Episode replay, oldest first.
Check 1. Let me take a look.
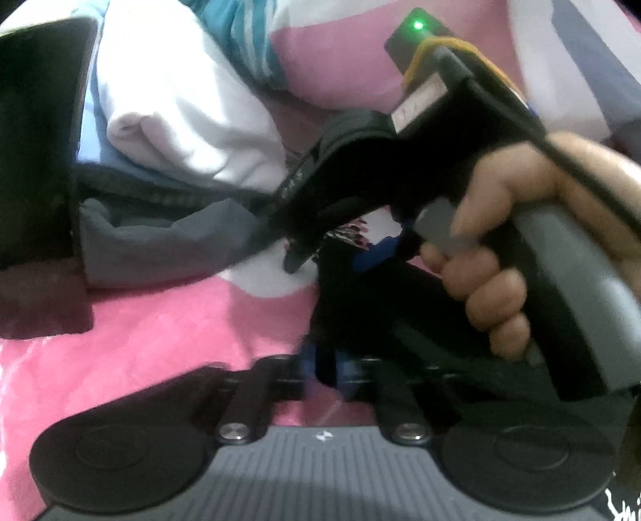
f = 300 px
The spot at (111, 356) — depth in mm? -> 109 mm.
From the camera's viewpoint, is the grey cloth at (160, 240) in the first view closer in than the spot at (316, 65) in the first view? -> yes
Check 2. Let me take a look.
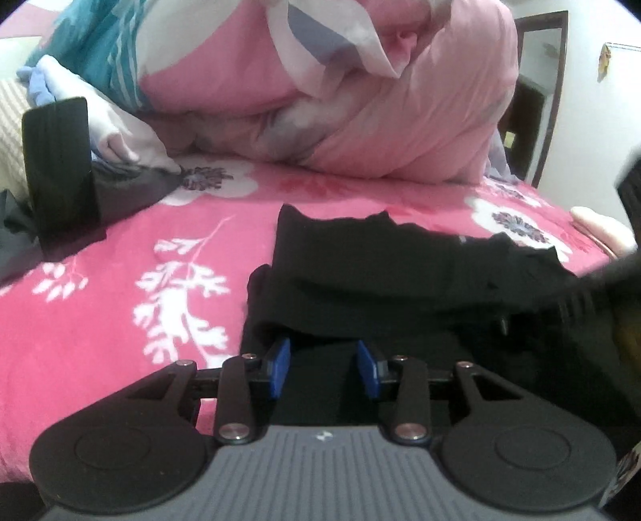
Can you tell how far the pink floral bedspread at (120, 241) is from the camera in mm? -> 239 mm from the camera.
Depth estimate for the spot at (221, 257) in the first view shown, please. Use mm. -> Roughly 177 mm from the viewpoint.
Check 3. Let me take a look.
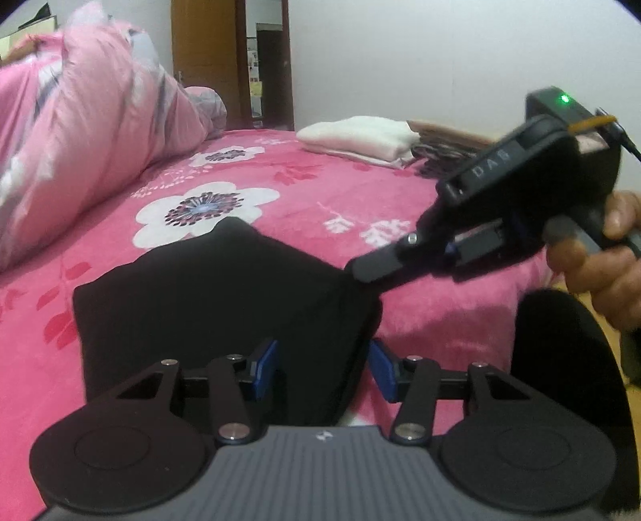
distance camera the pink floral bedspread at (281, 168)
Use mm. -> 612 mm, roughly.
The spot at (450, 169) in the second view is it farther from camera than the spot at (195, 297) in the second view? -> yes
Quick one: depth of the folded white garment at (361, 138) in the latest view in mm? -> Depth: 618 mm.
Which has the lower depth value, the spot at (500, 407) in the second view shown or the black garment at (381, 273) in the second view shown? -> The spot at (500, 407) in the second view shown is closer to the camera.
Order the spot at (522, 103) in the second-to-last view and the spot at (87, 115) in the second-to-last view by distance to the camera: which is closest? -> I'd say the spot at (87, 115) in the second-to-last view.
